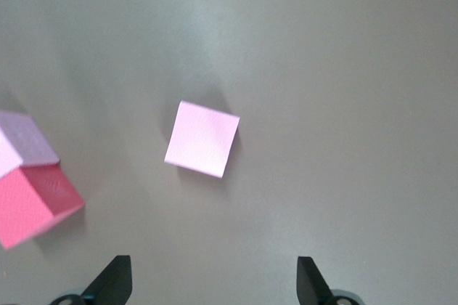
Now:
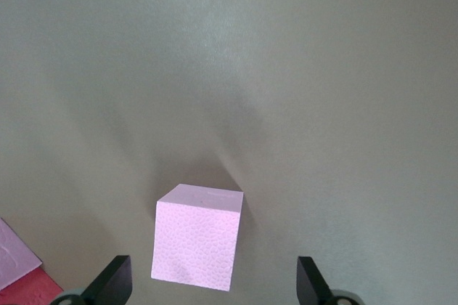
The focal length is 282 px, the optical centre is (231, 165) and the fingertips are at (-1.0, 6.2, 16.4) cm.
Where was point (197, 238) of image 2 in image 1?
[207, 130]
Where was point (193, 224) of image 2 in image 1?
[205, 120]
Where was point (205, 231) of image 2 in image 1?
[214, 126]
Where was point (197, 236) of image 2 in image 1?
[207, 128]
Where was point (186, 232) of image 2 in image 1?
[200, 124]
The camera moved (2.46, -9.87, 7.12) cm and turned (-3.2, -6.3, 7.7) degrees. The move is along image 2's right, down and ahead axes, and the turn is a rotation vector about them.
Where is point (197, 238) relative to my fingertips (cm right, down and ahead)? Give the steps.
Match in image 1: (207, 130)
Lens distortion: small
With the camera's turn undone = (207, 130) rotated by (3.2, 6.3, -7.7) degrees = (232, 116)
Disparity in y = 116 - 238 = -122 px
Pixels from centre = 116 - 165 = -49 px
Depth = (focal length · move down - pixels from centre · move ahead) / disparity = (282 · (-9.87) - (-49) · 7.12) / (-122) = (-2783.34 - (-348.88)) / (-122) = -2434.46 / (-122) = 20.0 cm
Right of the camera = (x - centre x) · depth / focal length = (197 - 231) · 20.0 / 282 = -2.4 cm
Down from the camera = (y - centre y) · depth / focal length = (238 - 165) · 20.0 / 282 = 5.2 cm
Offset = (right, down, depth) - fingertips = (-2.4, 5.2, 20.0) - (-1.0, 6.2, 16.4) = (-1.4, -1.0, 3.6) cm
Would the fingertips close on that exact spot? no
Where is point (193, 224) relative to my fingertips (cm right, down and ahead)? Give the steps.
Match in image 1: (205, 120)
Lens distortion: small
With the camera's turn undone = (205, 120) rotated by (3.2, 6.3, -7.7) degrees = (229, 106)
Disparity in y = 106 - 224 = -118 px
Pixels from centre = 106 - 165 = -59 px
Depth = (focal length · move down - pixels from centre · move ahead) / disparity = (282 · (-9.87) - (-59) · 7.12) / (-118) = (-2783.34 - (-420.08)) / (-118) = -2363.26 / (-118) = 20.0 cm
Right of the camera = (x - centre x) · depth / focal length = (193 - 231) · 20.0 / 282 = -2.7 cm
Down from the camera = (y - centre y) · depth / focal length = (224 - 165) · 20.0 / 282 = 4.2 cm
Offset = (right, down, depth) - fingertips = (-2.7, 4.2, 20.0) - (-1.0, 6.2, 16.4) = (-1.7, -2.0, 3.6) cm
Would the fingertips close on that exact spot? no
